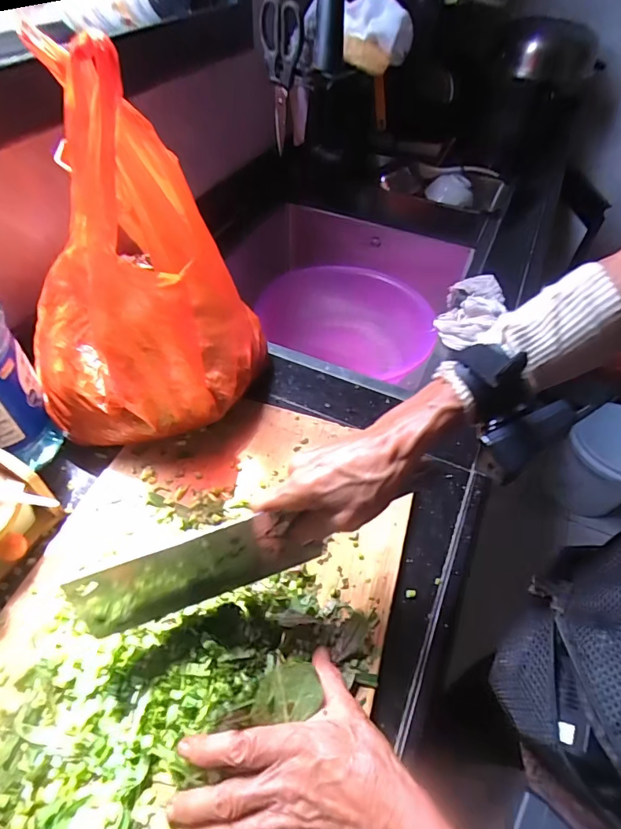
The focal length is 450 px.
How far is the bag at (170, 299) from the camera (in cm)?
41.2
